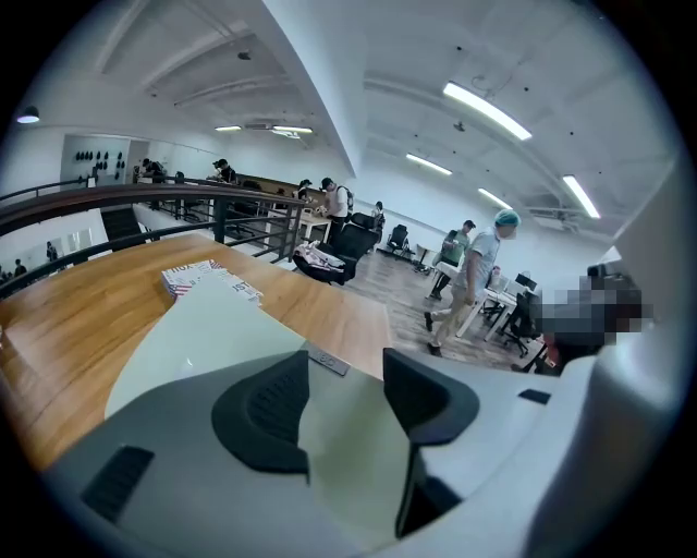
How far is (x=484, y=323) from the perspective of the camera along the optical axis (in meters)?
2.667

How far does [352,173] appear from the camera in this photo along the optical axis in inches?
173.37

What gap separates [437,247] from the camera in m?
5.388

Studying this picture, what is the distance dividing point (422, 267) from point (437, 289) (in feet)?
6.839

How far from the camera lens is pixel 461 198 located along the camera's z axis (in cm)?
466.9

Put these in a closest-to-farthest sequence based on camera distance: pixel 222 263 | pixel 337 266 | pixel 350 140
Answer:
pixel 222 263, pixel 337 266, pixel 350 140

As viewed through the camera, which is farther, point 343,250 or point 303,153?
point 303,153

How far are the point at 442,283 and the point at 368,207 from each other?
3.478 meters

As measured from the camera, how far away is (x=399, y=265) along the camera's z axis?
16.037 feet

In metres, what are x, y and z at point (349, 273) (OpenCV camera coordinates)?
(0.028, 0.000, 1.671)

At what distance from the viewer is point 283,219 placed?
6.127 feet

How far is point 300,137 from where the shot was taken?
4.008 metres

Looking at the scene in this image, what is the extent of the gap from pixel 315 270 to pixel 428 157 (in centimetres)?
506.9

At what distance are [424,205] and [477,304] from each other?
423.5 centimetres

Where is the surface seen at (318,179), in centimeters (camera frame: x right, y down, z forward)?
(-93.7, -318.0, 507.7)

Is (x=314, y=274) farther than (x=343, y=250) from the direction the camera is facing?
No

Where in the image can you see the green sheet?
(217,326)

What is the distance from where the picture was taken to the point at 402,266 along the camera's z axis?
4.853 metres
